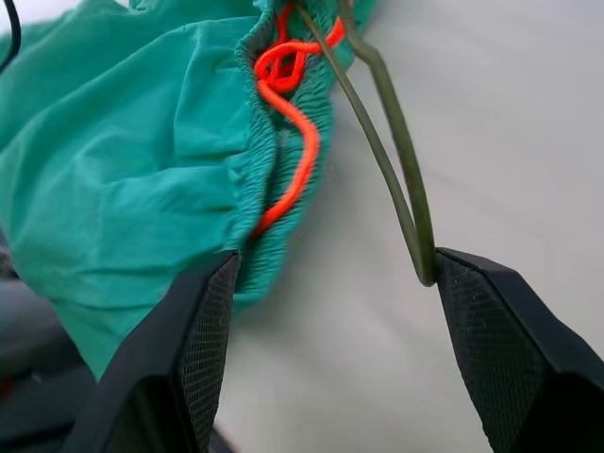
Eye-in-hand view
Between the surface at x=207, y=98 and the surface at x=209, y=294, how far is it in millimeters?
151

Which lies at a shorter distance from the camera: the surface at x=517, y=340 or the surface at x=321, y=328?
surface at x=517, y=340

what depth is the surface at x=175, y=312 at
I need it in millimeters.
67

